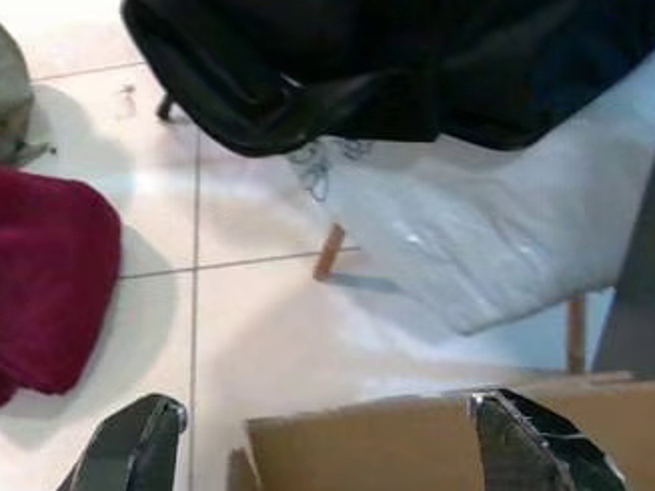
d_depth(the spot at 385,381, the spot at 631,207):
29.7 centimeters
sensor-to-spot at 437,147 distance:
74.3 centimeters
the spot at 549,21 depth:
61.7 centimeters
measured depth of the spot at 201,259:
117.2 centimeters
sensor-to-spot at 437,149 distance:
74.4 centimeters
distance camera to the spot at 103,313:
108.4 centimeters
